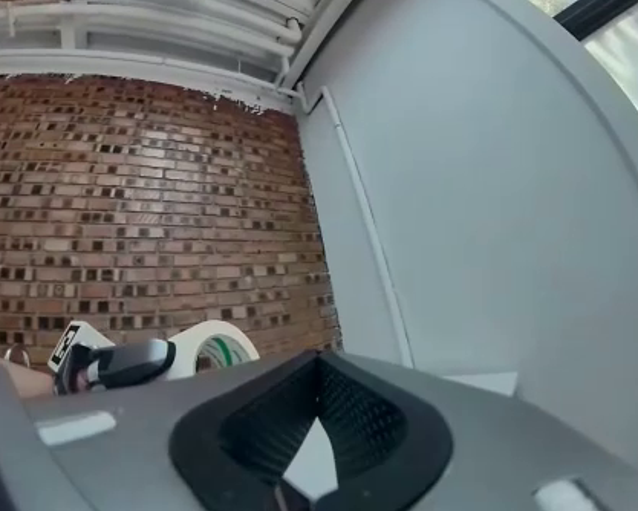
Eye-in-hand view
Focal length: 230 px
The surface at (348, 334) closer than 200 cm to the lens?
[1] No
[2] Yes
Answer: 2
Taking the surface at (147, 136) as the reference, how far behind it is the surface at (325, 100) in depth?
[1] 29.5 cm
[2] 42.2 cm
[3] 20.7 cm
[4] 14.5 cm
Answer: 1
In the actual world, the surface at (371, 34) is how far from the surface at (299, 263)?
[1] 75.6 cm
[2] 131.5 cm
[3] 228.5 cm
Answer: 2
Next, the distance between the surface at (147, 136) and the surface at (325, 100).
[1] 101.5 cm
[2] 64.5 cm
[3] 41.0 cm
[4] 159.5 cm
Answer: 1
